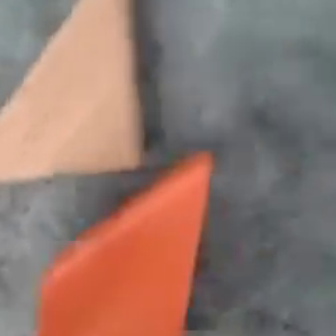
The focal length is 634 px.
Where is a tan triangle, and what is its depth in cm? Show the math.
Location: (72, 101)
Edges: (35, 62), (143, 138)
Apparent size = sqrt((143 - 35)^2 + (138 - 62)^2) = 132 px
Real size ≈ 2.2 cm
Depth = focal length * real size / apparent size = 634 * 2.2 / 132 = 10.6 cm
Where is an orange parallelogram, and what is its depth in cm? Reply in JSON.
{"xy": [118, 307], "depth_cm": 10.8}
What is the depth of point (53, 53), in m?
0.101
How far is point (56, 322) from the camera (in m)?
0.109
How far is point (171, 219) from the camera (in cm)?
10.0
